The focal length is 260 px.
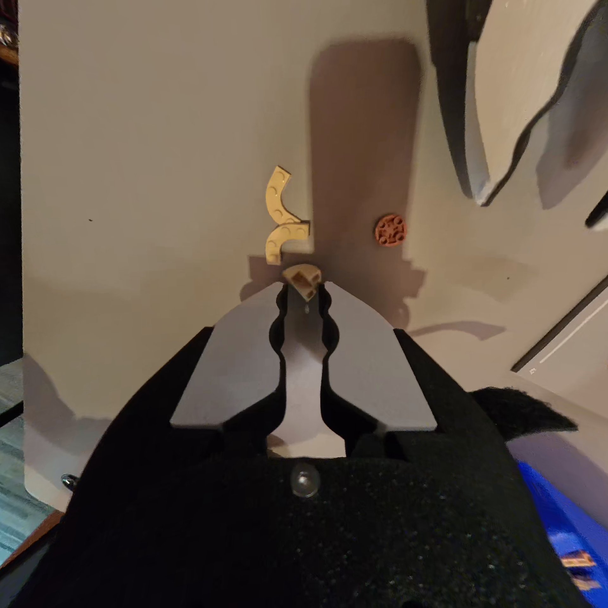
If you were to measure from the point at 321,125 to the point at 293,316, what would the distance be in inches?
4.00

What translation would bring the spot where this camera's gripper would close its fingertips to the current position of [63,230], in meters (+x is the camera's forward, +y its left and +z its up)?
(0.021, 0.156, 0.038)

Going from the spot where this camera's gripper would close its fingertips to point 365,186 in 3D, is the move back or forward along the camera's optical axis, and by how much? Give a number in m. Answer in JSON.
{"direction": "back", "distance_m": 0.018}

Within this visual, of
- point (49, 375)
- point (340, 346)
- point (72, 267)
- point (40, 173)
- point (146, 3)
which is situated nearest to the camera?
point (340, 346)

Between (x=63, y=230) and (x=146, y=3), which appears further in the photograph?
(x=63, y=230)

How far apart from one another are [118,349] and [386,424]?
21.2cm

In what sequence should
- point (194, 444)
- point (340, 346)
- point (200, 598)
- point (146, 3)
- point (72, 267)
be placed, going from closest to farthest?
point (200, 598) < point (194, 444) < point (340, 346) < point (146, 3) < point (72, 267)

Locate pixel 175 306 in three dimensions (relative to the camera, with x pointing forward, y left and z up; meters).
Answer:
(0.173, 0.087, -0.002)

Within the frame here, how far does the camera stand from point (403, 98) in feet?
0.36

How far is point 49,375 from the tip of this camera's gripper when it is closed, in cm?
24.6

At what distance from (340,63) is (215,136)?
66 mm

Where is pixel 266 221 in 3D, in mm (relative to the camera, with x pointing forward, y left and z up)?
(141, 21, 45)

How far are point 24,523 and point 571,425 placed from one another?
402.5 cm

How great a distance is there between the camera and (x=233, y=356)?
0.08m

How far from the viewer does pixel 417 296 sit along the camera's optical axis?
143 millimetres

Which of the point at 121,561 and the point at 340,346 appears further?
the point at 340,346

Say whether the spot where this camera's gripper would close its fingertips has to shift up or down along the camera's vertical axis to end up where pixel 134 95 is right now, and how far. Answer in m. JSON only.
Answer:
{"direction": "up", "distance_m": 0.095}

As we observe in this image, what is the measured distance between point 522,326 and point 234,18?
20.4 cm

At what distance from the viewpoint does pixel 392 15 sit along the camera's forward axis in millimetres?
101

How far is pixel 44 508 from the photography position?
219.1cm

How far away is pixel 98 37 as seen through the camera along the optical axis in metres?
0.12

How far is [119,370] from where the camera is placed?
8.11 inches

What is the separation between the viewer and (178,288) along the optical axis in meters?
0.17

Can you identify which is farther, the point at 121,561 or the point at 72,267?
the point at 72,267

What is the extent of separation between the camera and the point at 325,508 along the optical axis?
0.05 m

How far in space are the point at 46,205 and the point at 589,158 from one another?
0.941 ft

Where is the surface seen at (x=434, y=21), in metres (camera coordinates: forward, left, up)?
(0.100, -0.051, 0.111)
